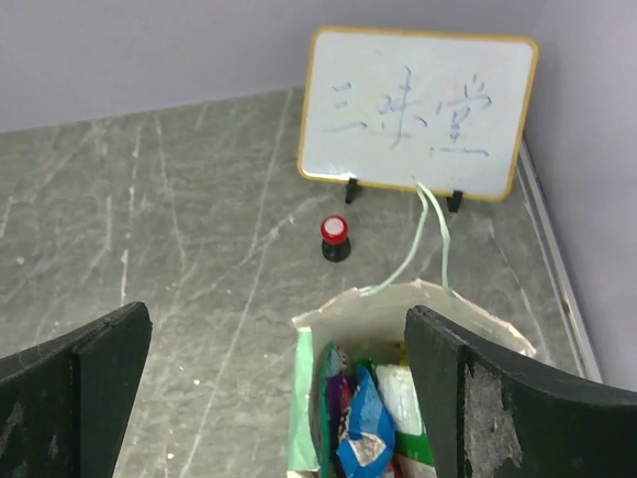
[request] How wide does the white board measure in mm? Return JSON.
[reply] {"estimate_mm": 209}
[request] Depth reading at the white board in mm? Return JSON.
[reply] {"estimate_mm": 598}
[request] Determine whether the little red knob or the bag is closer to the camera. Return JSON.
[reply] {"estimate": "bag"}
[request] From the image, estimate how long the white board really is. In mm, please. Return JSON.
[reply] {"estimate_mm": 299}
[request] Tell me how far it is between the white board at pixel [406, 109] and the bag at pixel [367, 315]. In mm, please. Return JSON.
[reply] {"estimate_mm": 337}
